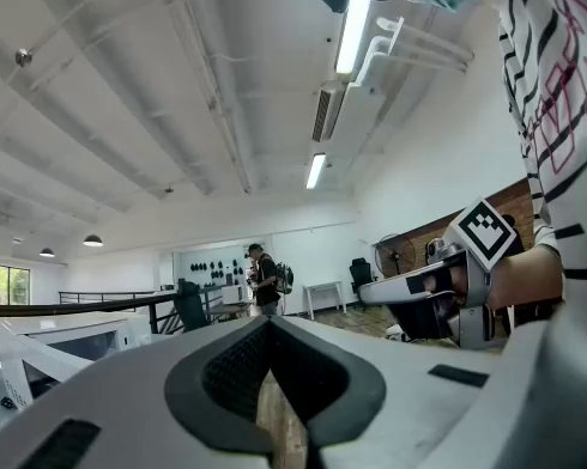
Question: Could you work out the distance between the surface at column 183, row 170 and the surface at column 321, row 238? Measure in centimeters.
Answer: 380.9cm

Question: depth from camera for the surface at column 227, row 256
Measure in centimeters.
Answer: 546.2cm

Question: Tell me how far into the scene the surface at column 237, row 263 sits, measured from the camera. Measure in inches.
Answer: 214.2in

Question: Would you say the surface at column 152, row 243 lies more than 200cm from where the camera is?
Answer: yes

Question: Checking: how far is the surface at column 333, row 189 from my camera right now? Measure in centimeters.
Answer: 527.1cm

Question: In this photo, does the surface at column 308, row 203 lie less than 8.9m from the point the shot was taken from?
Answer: yes

